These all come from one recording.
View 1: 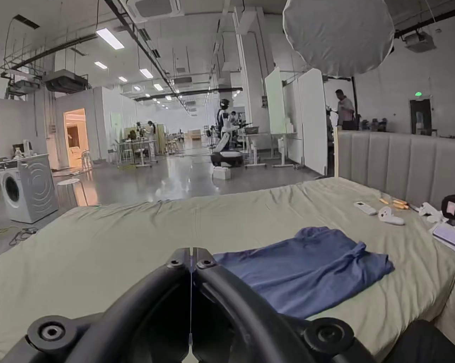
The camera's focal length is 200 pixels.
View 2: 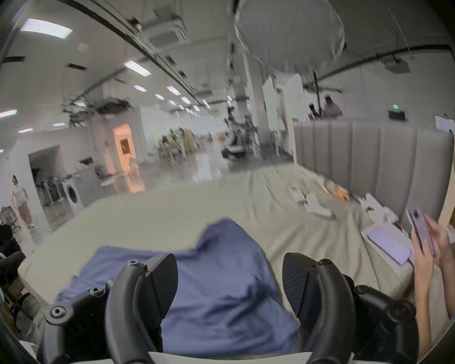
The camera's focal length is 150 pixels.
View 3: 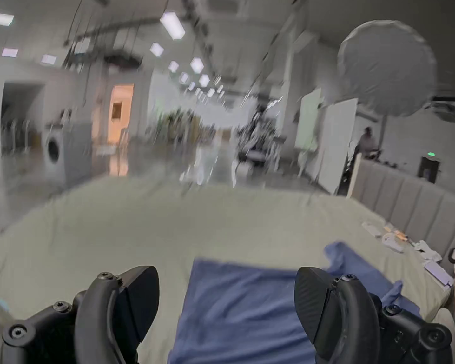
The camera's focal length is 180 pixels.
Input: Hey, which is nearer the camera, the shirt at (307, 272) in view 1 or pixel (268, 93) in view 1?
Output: The shirt at (307, 272) in view 1
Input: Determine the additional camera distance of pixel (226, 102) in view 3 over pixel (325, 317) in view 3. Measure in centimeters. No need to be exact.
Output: 704 centimetres
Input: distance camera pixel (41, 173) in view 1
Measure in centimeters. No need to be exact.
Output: 184 centimetres
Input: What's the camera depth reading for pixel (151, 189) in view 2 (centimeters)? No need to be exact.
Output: 118 centimetres
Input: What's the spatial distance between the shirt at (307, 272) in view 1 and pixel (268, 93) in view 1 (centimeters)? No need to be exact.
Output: 488 centimetres
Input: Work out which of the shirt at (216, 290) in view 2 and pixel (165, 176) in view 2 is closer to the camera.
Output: The shirt at (216, 290) in view 2
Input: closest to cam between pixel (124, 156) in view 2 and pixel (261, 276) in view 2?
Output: Pixel (261, 276) in view 2
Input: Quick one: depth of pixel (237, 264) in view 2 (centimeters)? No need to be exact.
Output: 36 centimetres
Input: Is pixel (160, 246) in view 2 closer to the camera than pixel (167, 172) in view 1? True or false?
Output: True
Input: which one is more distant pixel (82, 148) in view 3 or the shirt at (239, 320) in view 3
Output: Pixel (82, 148) in view 3
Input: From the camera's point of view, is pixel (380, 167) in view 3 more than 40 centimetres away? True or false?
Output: True
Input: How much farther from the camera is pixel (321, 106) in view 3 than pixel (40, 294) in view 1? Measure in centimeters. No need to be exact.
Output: 346 centimetres
